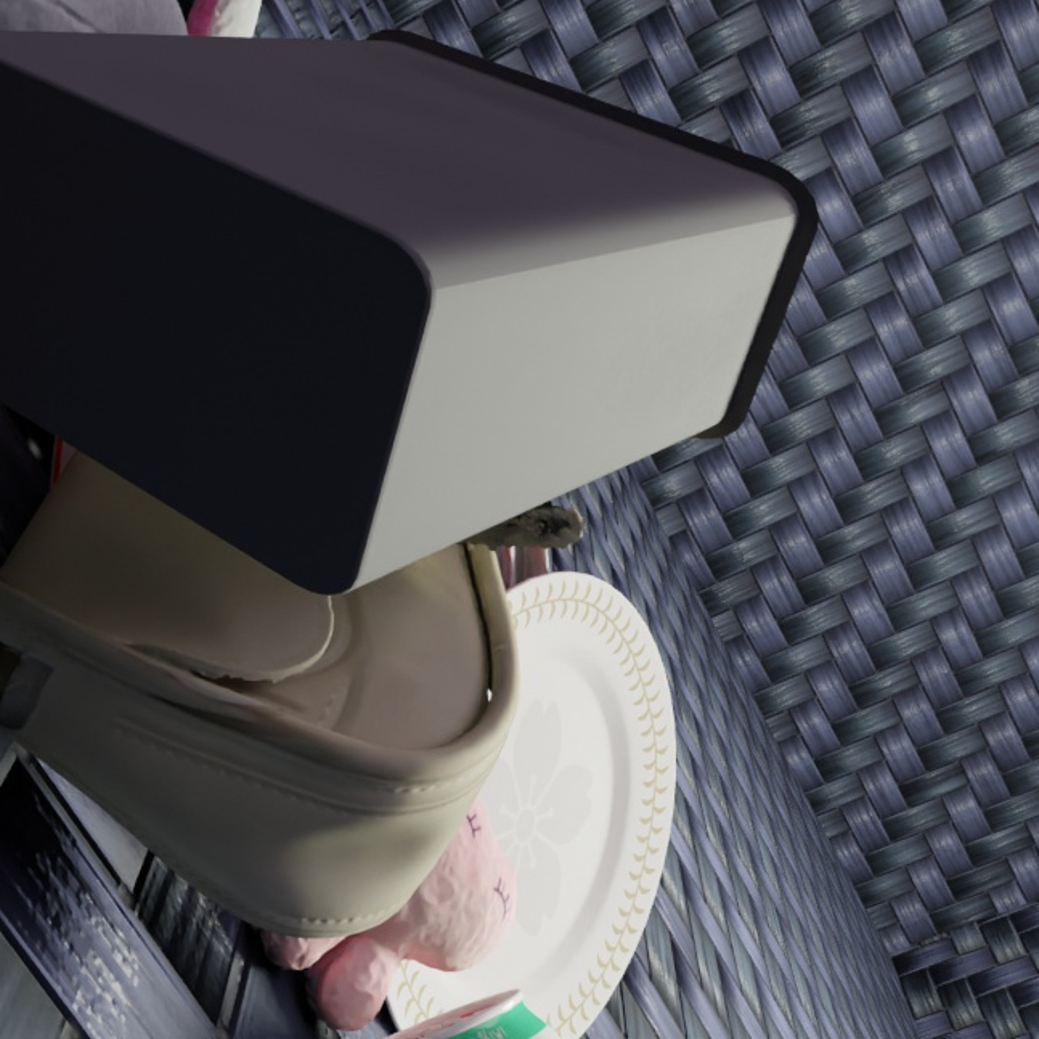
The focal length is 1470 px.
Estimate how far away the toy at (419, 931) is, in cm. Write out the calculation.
Edge pixels: (277, 966), (495, 838)
Real size ≈ 9.9 cm
Apparent size = √((495 - 277)² + (966 - 838)²) = 253 px
Distance from the camera = focal length · real size / apparent size = 1470 · 9.9 / 253 = 57.5 cm
